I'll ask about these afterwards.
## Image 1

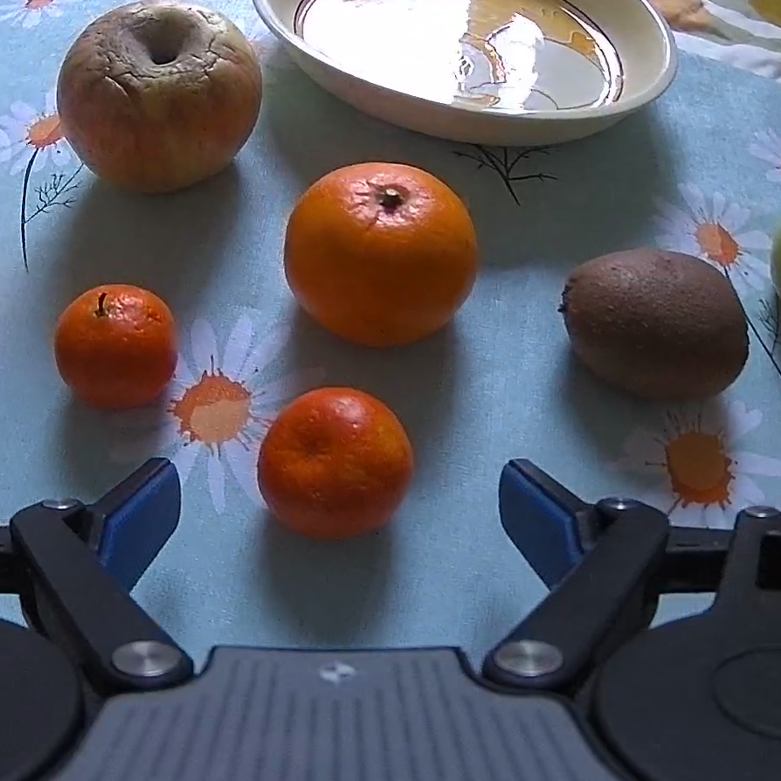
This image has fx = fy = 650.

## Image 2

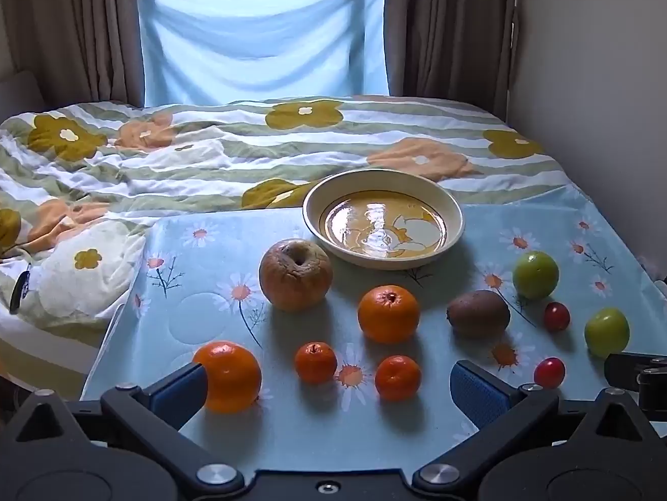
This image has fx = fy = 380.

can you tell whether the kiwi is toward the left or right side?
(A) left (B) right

(B) right

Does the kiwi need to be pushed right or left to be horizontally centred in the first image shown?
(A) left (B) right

(A) left

